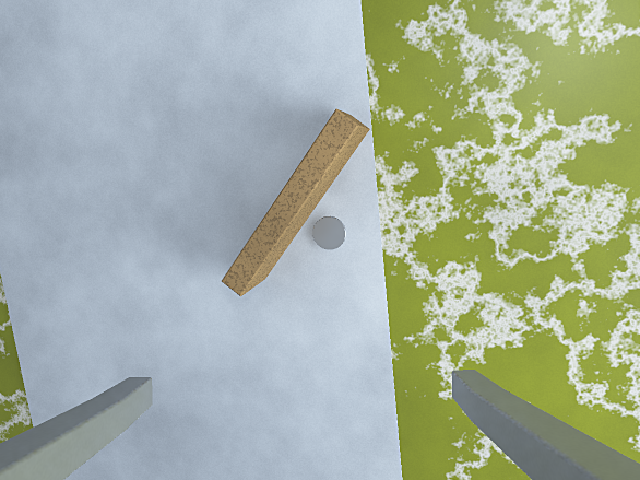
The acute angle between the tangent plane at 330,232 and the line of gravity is 90°.
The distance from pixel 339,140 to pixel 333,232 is 0.06 meters.
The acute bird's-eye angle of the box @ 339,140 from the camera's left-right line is 55°.
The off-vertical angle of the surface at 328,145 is 90°.
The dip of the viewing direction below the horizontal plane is 73°.
